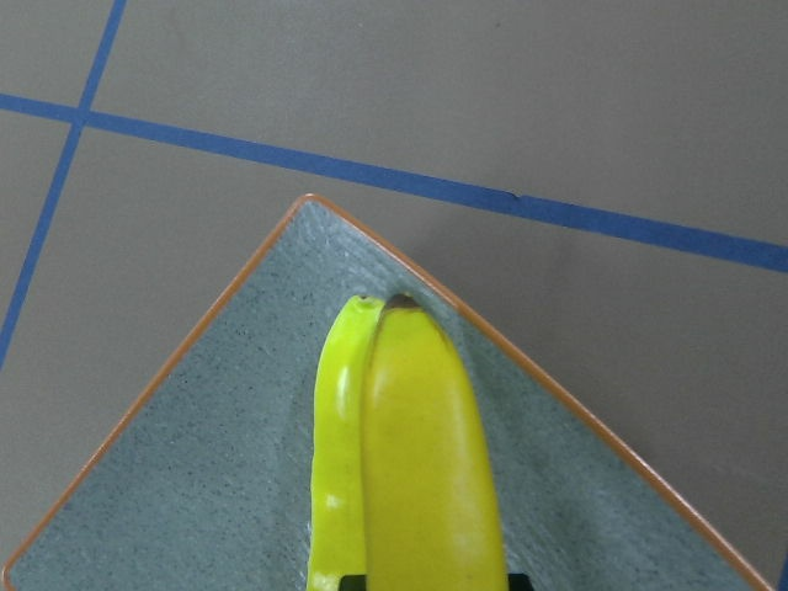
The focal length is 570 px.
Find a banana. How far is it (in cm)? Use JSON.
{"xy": [431, 505], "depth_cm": 14.1}
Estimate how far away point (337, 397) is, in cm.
18.1
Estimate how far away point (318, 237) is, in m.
0.214
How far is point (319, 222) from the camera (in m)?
0.212
